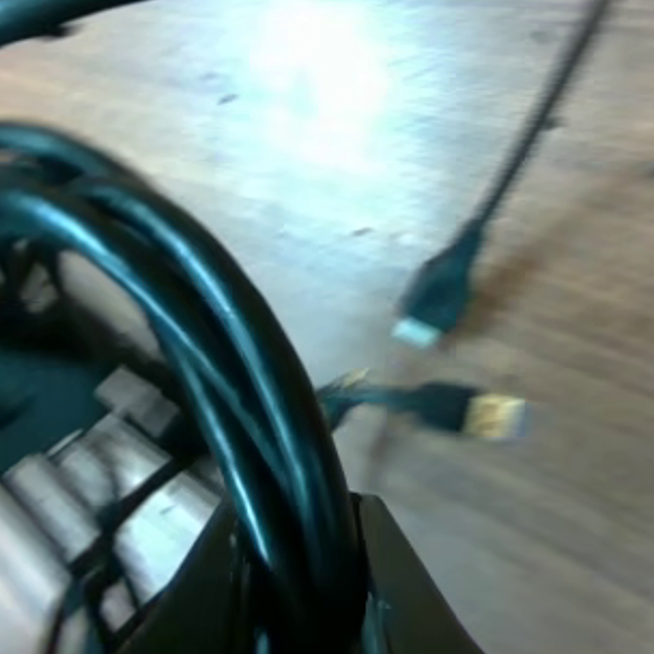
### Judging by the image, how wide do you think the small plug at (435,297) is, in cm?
Roughly 2.2 cm.

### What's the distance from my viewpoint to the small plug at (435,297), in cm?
Roughly 26.7 cm.

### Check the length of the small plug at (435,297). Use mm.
Roughly 53 mm.

